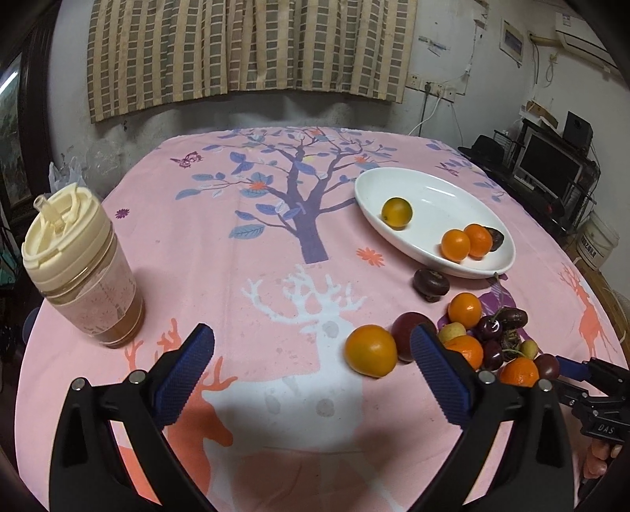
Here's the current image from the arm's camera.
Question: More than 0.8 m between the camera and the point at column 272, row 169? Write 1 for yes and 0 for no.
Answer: 0

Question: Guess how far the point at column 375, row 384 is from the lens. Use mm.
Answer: about 160 mm

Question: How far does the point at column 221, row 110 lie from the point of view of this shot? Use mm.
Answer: about 865 mm

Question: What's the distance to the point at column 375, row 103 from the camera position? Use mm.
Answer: about 966 mm

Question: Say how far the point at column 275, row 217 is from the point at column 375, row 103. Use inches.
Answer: about 41 in

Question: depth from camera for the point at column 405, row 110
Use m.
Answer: about 1.00 m

